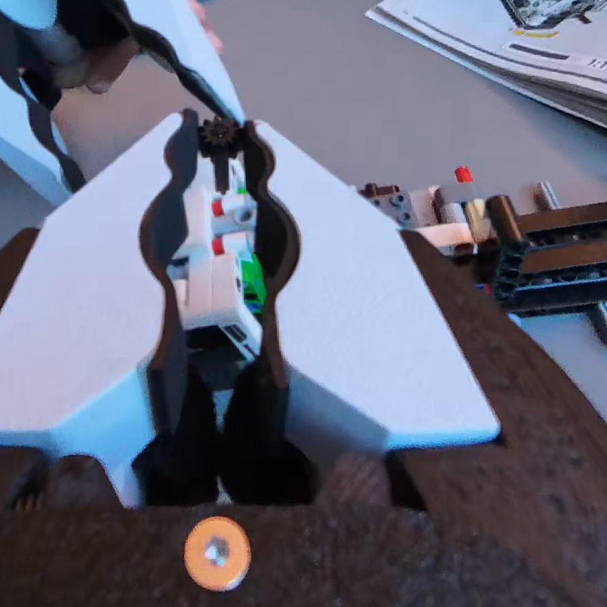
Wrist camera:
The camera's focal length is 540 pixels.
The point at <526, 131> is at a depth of 258 millimetres.
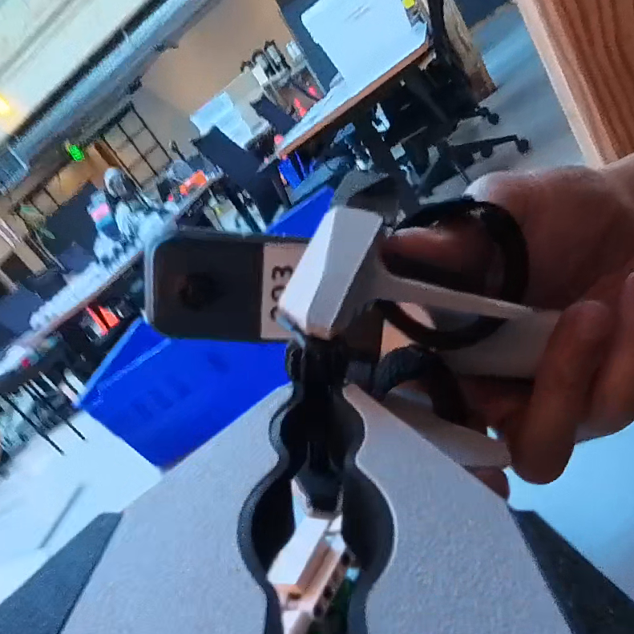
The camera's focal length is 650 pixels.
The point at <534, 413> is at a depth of 208 millimetres.
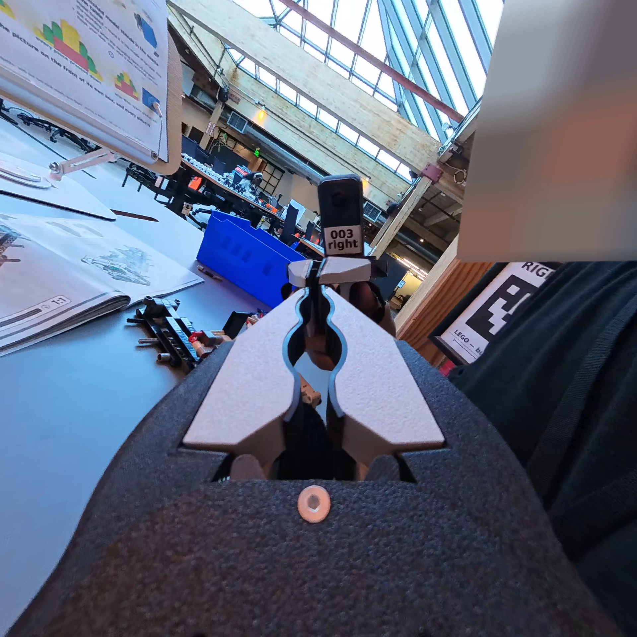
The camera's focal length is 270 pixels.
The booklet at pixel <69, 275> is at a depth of 240 millimetres.
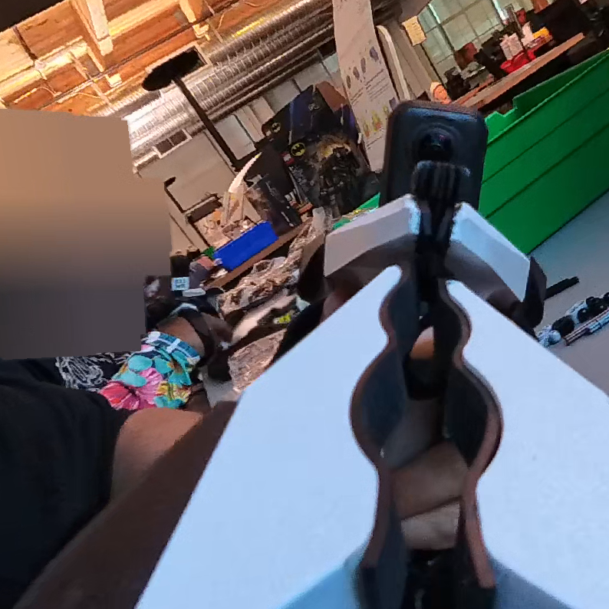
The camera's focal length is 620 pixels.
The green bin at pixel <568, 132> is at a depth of 511 millimetres.
